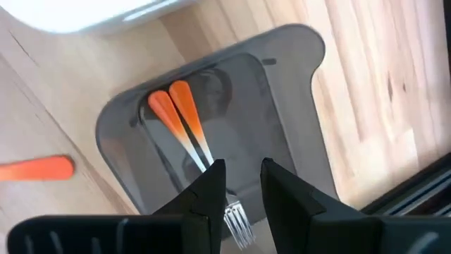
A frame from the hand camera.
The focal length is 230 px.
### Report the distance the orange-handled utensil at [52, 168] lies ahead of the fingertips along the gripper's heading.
about 2.8 inches

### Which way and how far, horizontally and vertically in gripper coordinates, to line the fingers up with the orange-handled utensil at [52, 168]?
6.1 inches left, 1.7 inches down

